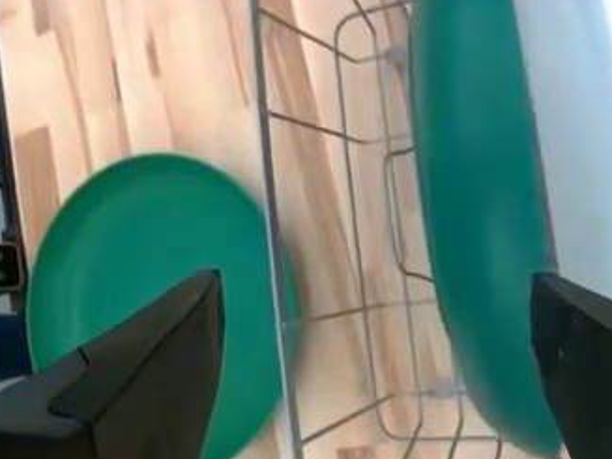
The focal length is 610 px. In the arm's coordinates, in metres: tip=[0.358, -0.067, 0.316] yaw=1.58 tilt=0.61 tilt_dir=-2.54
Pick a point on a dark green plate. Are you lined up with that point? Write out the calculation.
Dark green plate: at (476, 177)
Going straight down, the gripper lands at: (447, 294)
Gap right in the picture ≈ 0.010 m
Gap up in the picture ≈ 0.033 m
Picture right, in the arm's axes = (cos(yaw), sin(yaw)) = (cos(1.58), sin(1.58)) = (-0.009, 1.000)
Picture up, in the arm's axes = (-sin(yaw), cos(yaw)) = (-1.000, -0.009)
Move = gap right × picture right + gap up × picture up = 0.010 × (-0.009, 1.000) + 0.033 × (-1.000, -0.009) = (-0.033, 0.010) m
New position = tip + move = (0.358, -0.067) + (-0.033, 0.010) = (0.325, -0.057) m
Distance to move = √((-0.033)² + 0.010²) = 0.034 m
Lined up (within 0.02 m)? 0.034 ≥ 0.02, so no
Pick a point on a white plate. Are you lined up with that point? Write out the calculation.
White plate: at (588, 139)
Going straight down, the gripper lands at: (447, 294)
Gap right in the picture ≈ 0.040 m
Gap up in the picture ≈ 0.045 m
Picture right, in the arm's axes = (cos(yaw), sin(yaw)) = (cos(1.58), sin(1.58)) = (-0.009, 1.000)
Picture up, in the arm's axes = (-sin(yaw), cos(yaw)) = (-1.000, -0.009)
Move = gap right × picture right + gap up × picture up = 0.040 × (-0.009, 1.000) + 0.045 × (-1.000, -0.009) = (-0.045, 0.040) m
New position = tip + move = (0.358, -0.067) + (-0.045, 0.040) = (0.313, -0.027) m
Distance to move = √((-0.045)² + 0.040²) = 0.060 m
Lined up (within 0.02 m)? 0.060 ≥ 0.02, so no
